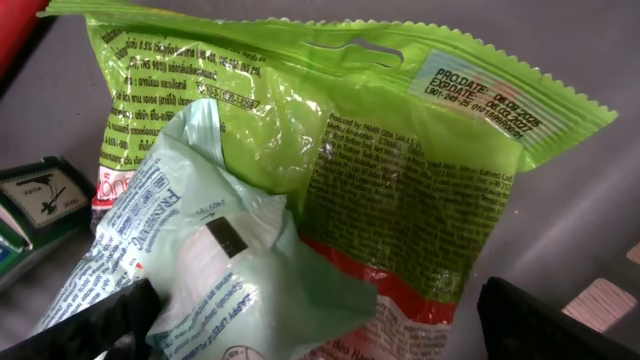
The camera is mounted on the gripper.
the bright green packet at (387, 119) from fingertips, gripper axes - Right by 0.02 m, up by 0.05 m, forward by 0.03 m
